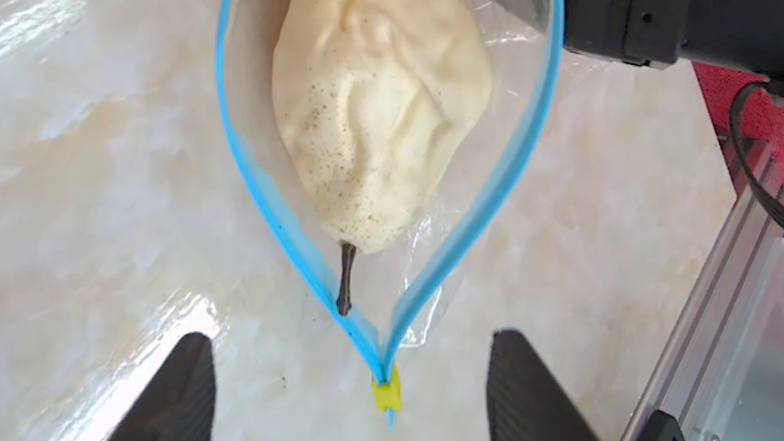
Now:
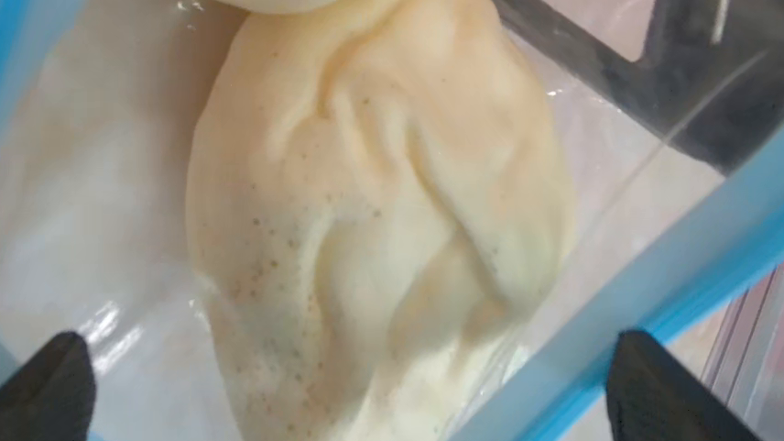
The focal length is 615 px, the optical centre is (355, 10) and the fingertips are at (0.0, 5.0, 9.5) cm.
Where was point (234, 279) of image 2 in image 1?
[304, 121]
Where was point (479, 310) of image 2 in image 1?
[437, 130]
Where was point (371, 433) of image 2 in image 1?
[383, 195]
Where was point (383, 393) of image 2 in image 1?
[388, 174]
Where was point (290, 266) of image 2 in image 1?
[333, 106]
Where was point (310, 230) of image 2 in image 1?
[341, 86]
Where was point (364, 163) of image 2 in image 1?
[367, 52]
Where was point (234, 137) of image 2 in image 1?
[297, 44]
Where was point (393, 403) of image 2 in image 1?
[394, 180]
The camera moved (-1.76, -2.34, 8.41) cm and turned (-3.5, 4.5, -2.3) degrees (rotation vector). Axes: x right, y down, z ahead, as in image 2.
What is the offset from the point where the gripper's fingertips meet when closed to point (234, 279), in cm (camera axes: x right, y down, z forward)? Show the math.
Same point in image 1: (304, 121)
Lens distortion: small
Corrected for the turn = (304, 121) rotated by (3.5, -4.5, 2.3) degrees = (252, 80)
Disparity in y = 80 - 279 = -199 px
Pixels from centre = 80 - 10 = 70 px
Depth = (focal length * move down - pixels from centre * move ahead) / disparity = (615 * (-2.34) - 70 * 8.41) / (-199) = (-1439.1 - 588.7) / (-199) = -2027.8 / (-199) = 10.2 cm
Right of the camera: about -2.0 cm
Down from the camera: about 4.2 cm
Offset = (right, down, depth) - fingertips = (-2.0, 4.2, 10.2) - (0.0, 5.0, 9.5) = (-2.0, -0.8, 0.7) cm
Between the fingers? maybe
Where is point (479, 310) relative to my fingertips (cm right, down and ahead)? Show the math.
Same point in image 1: (437, 130)
Lens distortion: small
Corrected for the turn = (437, 130) rotated by (3.5, -4.5, 2.3) degrees = (384, 93)
Disparity in y = 93 - 310 = -217 px
Pixels from centre = 93 - 10 = 83 px
Depth = (focal length * move down - pixels from centre * move ahead) / disparity = (615 * (-2.34) - 83 * 8.41) / (-217) = (-1439.1 - 698.03) / (-217) = -2137.13 / (-217) = 9.8 cm
Right of the camera: about 2.0 cm
Down from the camera: about 4.5 cm
Offset = (right, down, depth) - fingertips = (2.0, 4.5, 9.8) - (0.0, 5.0, 9.5) = (2.0, -0.5, 0.3) cm
Between the fingers? maybe
